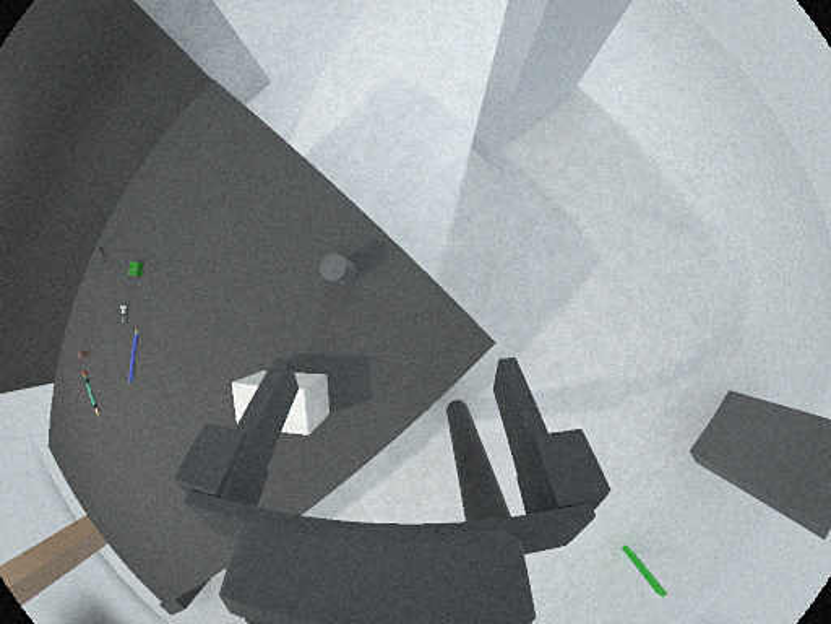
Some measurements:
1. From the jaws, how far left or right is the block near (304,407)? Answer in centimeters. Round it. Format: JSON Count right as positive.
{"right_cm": -12}
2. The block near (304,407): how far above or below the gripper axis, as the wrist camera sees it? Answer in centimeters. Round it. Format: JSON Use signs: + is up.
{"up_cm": -16}
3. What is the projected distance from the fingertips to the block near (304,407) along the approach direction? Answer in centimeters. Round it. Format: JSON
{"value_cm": 13}
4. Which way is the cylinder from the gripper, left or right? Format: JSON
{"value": "left"}
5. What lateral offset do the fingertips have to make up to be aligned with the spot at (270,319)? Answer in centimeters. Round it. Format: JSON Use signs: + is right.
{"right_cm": -20}
